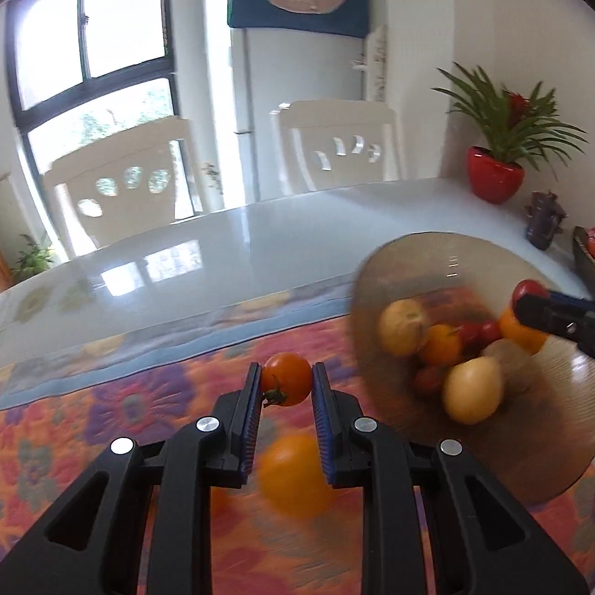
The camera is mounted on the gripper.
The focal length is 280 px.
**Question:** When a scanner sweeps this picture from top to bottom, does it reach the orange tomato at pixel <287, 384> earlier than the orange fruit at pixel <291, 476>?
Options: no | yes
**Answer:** yes

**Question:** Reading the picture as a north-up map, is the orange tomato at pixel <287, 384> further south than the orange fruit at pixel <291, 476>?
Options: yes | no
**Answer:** no

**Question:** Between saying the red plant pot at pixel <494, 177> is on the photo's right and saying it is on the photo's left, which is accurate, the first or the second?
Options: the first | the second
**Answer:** the first

